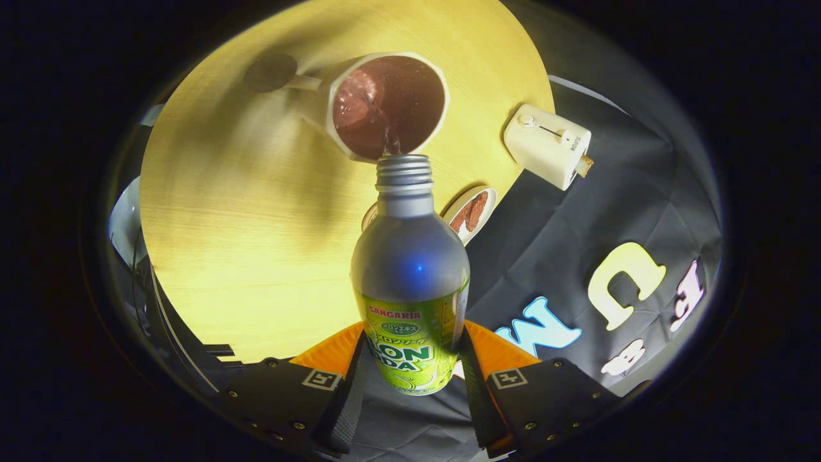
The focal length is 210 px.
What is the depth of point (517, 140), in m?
0.342
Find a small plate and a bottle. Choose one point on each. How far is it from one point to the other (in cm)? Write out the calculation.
Small plate: at (454, 209), depth ≈ 43.9 cm
Bottle: at (408, 264), depth ≈ 8.6 cm
Offset in the image plane ≈ 12.1 cm
Depth offset = 43.9 - 8.6 = 35.3 cm
Straight-line distance = √(offset in the image plane² + depth offset²) = √(12.1² + 35.3²) = 37.3 cm
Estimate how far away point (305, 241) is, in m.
0.280
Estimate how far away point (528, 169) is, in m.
0.472
